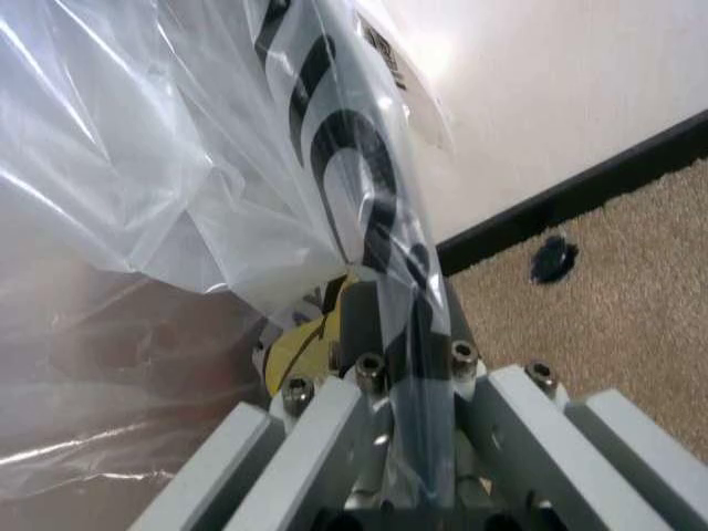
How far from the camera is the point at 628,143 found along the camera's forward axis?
1.335 ft

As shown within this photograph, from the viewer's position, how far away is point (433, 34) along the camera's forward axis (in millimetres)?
354

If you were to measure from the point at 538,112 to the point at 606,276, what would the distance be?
162 millimetres

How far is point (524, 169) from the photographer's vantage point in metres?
0.43

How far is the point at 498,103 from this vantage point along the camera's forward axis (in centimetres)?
39.0

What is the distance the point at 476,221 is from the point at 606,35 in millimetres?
201

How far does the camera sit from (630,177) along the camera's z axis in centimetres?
42.4

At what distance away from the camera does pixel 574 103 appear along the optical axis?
38.5 cm

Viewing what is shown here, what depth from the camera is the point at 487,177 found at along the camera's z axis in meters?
0.44

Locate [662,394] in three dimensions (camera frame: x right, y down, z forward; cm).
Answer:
(29.1, 8.9, 33.2)

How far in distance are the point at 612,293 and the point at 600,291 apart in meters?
0.01

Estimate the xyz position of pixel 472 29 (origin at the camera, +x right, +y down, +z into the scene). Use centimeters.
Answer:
(11.9, -17.5, 34.8)

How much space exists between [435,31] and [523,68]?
0.10 metres

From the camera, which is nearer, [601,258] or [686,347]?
[686,347]

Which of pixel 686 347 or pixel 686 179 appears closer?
pixel 686 347

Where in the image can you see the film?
(376,221)

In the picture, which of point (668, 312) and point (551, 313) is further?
point (551, 313)

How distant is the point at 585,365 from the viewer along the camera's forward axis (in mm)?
381
